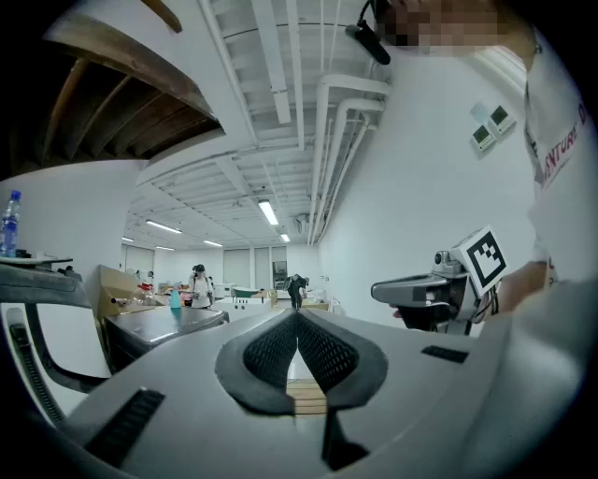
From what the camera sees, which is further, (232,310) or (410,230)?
(232,310)

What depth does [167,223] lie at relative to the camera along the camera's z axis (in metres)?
3.400

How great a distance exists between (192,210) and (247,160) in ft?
7.332

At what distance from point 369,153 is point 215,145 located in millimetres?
1580

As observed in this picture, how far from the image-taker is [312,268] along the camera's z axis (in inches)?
180.76

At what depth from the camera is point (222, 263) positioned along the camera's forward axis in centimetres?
483.2

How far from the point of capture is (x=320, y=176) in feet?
6.300

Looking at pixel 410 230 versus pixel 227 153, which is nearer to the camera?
pixel 410 230

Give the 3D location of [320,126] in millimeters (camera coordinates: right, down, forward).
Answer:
(194, -940, 983)

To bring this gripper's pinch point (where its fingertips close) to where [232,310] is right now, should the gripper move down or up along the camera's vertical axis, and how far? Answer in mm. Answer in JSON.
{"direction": "down", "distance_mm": 1851}

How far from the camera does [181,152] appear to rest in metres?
1.152

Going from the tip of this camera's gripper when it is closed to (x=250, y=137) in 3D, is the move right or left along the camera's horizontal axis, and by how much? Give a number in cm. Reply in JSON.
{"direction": "left", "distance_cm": 45.9}

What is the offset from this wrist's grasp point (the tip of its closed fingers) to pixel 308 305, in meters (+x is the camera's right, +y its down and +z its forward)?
(0.262, 1.412, 2.868)

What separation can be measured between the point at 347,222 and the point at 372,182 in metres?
0.957

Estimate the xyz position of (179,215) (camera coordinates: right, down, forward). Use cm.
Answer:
(-311.3, -64.5, 311.9)

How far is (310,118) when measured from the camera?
3.809 feet

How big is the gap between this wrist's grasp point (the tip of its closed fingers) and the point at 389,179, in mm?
1248

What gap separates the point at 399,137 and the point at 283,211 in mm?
3080

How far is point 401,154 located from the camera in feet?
2.481

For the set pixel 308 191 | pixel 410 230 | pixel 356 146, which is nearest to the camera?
pixel 410 230

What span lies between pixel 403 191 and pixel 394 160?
0.251 metres

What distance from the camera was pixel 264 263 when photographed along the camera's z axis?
193.35 inches

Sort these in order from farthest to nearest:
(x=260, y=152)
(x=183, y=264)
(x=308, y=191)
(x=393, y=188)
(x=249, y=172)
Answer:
(x=183, y=264), (x=308, y=191), (x=249, y=172), (x=260, y=152), (x=393, y=188)

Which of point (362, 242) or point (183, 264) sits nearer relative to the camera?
point (362, 242)

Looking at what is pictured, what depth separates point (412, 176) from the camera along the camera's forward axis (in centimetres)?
70.0

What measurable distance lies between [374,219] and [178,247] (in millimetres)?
6128

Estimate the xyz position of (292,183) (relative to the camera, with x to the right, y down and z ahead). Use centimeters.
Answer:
(-6.6, -99.1, 240.1)
